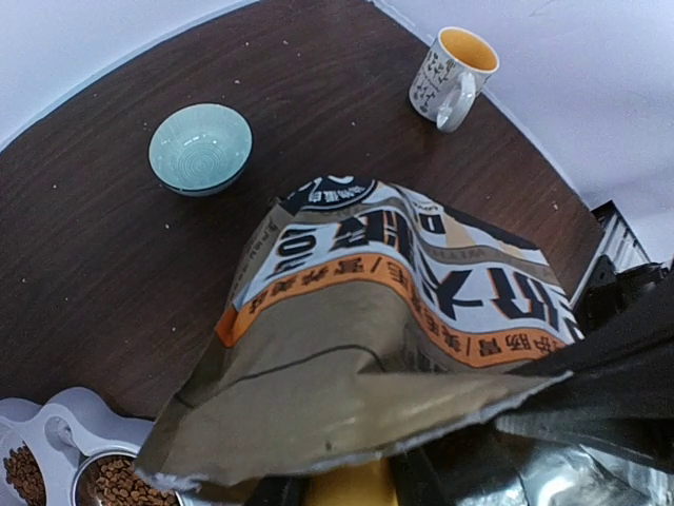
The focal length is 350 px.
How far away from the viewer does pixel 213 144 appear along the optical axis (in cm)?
36.1

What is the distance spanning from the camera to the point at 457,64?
1.195ft

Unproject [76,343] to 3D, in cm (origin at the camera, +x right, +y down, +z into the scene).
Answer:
(-29.0, 8.6, 29.8)

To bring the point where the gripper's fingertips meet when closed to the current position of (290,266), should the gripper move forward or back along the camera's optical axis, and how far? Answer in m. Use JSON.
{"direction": "forward", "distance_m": 0.047}

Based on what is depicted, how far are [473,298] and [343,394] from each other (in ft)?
0.332

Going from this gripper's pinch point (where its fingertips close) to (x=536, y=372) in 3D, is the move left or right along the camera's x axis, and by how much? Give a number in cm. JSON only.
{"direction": "right", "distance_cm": 4.9}

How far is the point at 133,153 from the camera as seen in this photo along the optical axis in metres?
0.371

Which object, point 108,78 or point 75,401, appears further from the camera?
point 108,78

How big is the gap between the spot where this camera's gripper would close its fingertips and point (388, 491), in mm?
23

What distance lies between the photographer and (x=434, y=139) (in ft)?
1.529

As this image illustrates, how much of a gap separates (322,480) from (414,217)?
158 mm

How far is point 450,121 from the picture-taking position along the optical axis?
428 millimetres

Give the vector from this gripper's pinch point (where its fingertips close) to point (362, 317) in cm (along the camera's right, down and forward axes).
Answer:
(0.3, -3.8, 0.5)

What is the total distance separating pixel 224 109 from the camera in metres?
0.347

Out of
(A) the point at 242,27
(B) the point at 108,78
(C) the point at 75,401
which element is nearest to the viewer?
(C) the point at 75,401

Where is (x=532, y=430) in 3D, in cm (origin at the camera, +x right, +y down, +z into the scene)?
(5.3, 4.8, 8.4)

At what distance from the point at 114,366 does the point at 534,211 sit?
57.5 centimetres

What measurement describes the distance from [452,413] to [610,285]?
45.5 cm

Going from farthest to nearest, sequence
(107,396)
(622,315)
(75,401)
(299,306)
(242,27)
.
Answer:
(242,27), (107,396), (75,401), (299,306), (622,315)

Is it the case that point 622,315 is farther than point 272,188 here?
No

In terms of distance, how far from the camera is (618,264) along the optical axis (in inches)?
19.13

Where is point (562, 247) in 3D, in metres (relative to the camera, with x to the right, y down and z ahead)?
(0.325, -0.024, 0.466)

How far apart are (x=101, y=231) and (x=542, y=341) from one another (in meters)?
0.422

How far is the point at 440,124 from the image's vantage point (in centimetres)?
43.8

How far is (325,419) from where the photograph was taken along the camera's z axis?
0.240 ft

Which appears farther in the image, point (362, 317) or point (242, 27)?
point (242, 27)

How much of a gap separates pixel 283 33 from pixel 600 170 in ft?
1.899
